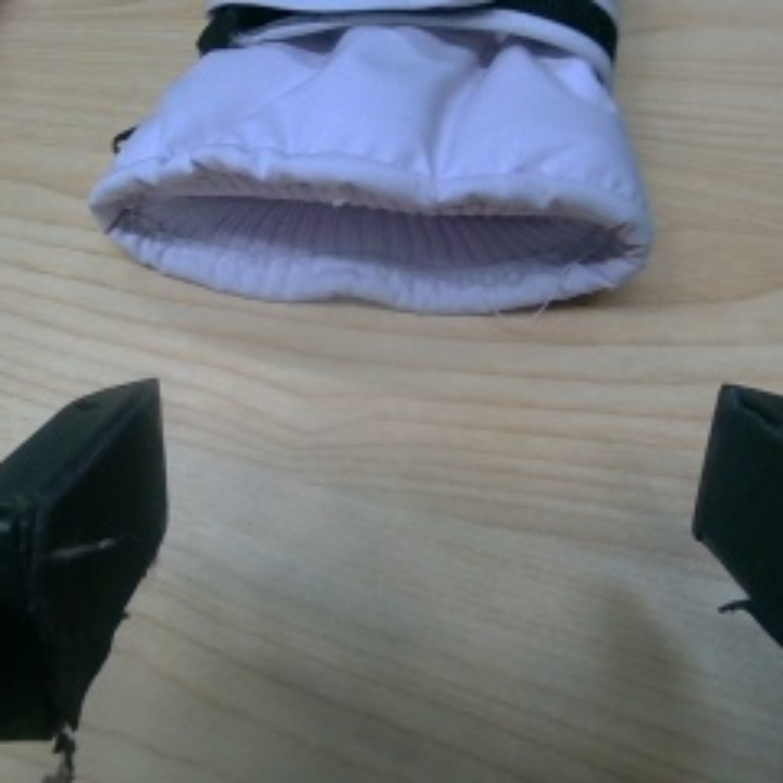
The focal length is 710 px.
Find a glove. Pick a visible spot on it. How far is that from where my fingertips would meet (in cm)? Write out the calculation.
Where the fingertips would meet: at (417, 432), depth: about 11.2 cm
Glove: at (380, 154), depth: about 13.4 cm
Forward = object depth - fingertip depth = 13.4 - 11.2 = 2.2 cm
Right of the fingertips: about -0.5 cm
Down from the fingertips: about -5.1 cm
Total distance = sqrt(forward^2 + right^2 + down^2) = sqrt(2.2^2 + (-0.5)^2 + (-5.1)^2) = 5.6 cm
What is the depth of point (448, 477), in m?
0.130
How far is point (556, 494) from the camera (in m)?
0.126
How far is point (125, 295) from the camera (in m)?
0.167
